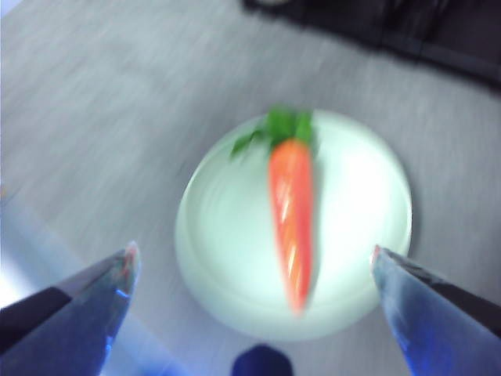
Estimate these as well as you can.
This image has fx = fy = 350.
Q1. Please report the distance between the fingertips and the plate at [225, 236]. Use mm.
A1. 199

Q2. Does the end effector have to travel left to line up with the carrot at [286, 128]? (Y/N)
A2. N

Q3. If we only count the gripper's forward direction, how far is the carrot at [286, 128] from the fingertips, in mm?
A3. 215

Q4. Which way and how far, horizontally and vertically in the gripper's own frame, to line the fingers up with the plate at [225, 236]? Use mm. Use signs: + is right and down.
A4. [-29, 90]

